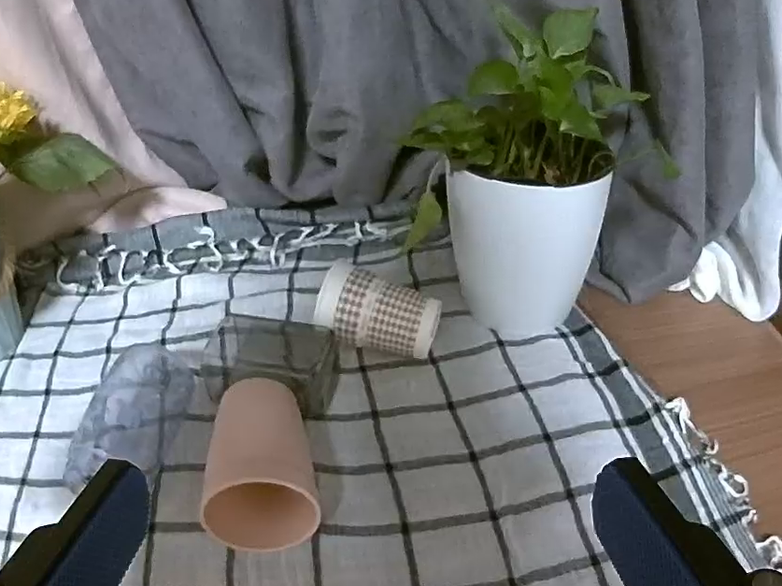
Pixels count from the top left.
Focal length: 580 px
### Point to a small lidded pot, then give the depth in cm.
I can't answer that: there isn't a small lidded pot in the photo.

### Point to a pink cup, then give the depth in cm.
(260, 465), 32 cm

### Find a patterned paper cup. Give the pixel, then the depth in cm.
(376, 307), 46 cm

### Find a white plant pot. Give the pixel, then the depth in cm.
(526, 250), 44 cm

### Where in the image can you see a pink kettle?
There isn't a pink kettle in this view.

